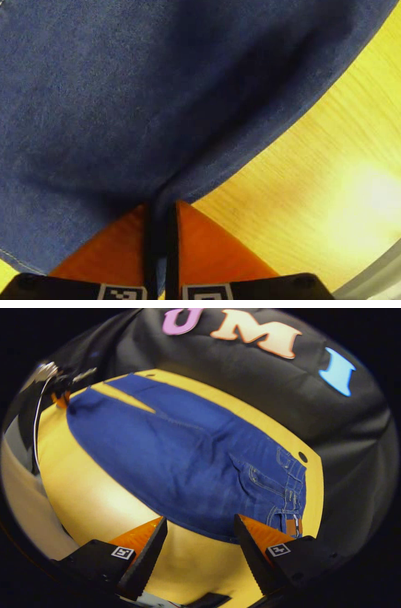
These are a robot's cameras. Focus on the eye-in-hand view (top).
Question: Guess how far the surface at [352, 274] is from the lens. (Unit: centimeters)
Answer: roughly 17.9 centimeters

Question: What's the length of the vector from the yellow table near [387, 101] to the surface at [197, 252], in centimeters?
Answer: roughly 13.6 centimeters

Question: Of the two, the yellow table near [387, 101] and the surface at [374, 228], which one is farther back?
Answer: the surface at [374, 228]

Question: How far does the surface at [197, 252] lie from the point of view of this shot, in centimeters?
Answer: roughly 10.3 centimeters

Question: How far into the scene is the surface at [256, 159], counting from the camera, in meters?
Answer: roughly 0.149 meters

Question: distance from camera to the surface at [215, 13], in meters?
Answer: roughly 0.124 meters

